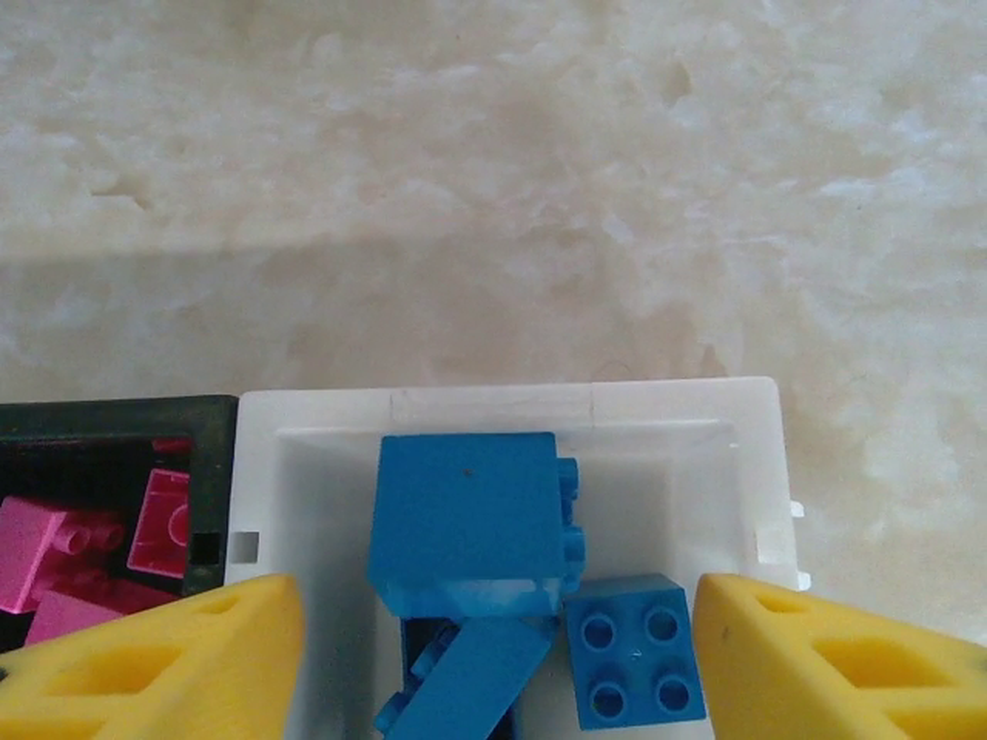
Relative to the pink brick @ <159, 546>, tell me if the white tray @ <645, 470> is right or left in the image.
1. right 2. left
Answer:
1
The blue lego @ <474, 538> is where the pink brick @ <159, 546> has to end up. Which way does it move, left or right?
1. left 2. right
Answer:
2
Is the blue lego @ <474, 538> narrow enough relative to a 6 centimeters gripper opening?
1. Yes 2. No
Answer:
1
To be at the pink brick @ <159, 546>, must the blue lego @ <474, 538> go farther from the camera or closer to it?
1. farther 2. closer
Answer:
1
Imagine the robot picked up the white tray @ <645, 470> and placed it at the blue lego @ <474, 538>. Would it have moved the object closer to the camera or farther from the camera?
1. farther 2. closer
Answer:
2
